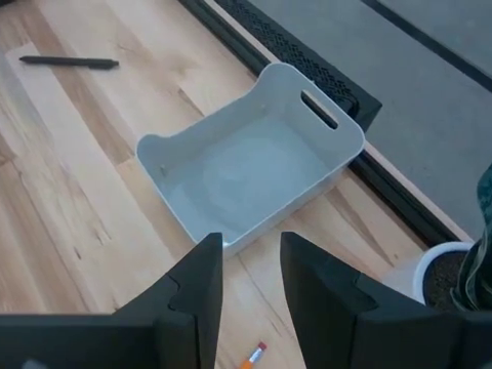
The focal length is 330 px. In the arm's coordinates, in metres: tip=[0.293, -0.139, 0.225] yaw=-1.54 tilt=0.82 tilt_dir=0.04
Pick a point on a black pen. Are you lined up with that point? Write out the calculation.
Black pen: at (106, 65)
Spot straight below the gripper: (229, 315)
Error right in the image ≈ -0.173 m
Error up in the image ≈ 0.330 m
Image right, in the arm's axes = (cos(yaw), sin(yaw)) = (cos(-1.54), sin(-1.54)) = (0.031, -1.000)
Image up, in the arm's axes = (-sin(yaw), cos(yaw)) = (1.000, 0.031)
Move = error right × image right + error up × image up = -0.173 × (0.031, -1.000) + 0.330 × (1.000, 0.031) = (0.325, 0.183) m
Goal = tip + move = (0.293, -0.139) + (0.325, 0.183) = (0.618, 0.044) m
Length of the move = √(0.325² + 0.183²) = 0.373 m
Lined up (within 0.02 m)? 0.373 ≥ 0.02, so no
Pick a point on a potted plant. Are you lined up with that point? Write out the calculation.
Potted plant: at (483, 276)
Spot straight below the gripper: (229, 315)
Error right in the image ≈ 0.162 m
Error up in the image ≈ 0.013 m
Image right, in the arm's axes = (cos(yaw), sin(yaw)) = (cos(-1.54), sin(-1.54)) = (0.031, -1.000)
Image up, in the arm's axes = (-sin(yaw), cos(yaw)) = (1.000, 0.031)
Move = error right × image right + error up × image up = 0.162 × (0.031, -1.000) + 0.013 × (1.000, 0.031) = (0.018, -0.162) m
Goal = tip + move = (0.293, -0.139) + (0.018, -0.162) = (0.311, -0.301) m
Length of the move = √(0.018² + (-0.162)²) = 0.163 m
Lined up (within 0.02 m)? 0.163 ≥ 0.02, so no
